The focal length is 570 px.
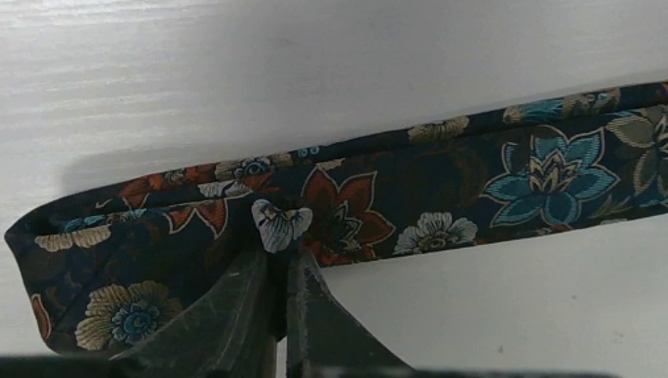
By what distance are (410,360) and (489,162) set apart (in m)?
0.08

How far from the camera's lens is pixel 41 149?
15.9 cm

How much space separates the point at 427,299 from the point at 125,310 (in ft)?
0.32

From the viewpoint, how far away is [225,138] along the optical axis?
0.545 ft

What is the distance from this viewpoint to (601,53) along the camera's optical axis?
17.7 centimetres

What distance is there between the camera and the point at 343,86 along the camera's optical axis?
167mm

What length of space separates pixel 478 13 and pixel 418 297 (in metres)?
0.09

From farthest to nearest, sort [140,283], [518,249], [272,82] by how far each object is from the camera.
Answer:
[518,249] > [272,82] > [140,283]

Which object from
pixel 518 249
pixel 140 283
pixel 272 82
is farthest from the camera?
pixel 518 249

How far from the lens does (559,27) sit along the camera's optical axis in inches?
6.79

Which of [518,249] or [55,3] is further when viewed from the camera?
[518,249]

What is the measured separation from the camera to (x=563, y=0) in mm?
170

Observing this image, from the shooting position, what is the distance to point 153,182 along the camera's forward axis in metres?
0.16

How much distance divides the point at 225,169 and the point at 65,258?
0.05 metres

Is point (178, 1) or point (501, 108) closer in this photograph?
point (178, 1)

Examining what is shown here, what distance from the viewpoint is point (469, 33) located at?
169 mm

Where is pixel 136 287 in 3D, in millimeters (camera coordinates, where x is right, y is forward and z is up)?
(-50, 142, -25)

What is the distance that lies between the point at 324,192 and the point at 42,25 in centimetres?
8.9

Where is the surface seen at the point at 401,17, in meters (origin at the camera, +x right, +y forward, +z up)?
(0.019, 0.164, 0.049)

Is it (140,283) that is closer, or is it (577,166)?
(140,283)

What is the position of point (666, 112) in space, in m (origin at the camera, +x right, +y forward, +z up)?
(0.095, 0.170, 0.022)

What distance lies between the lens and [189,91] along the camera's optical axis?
161 millimetres

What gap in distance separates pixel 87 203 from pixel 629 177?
6.11 inches
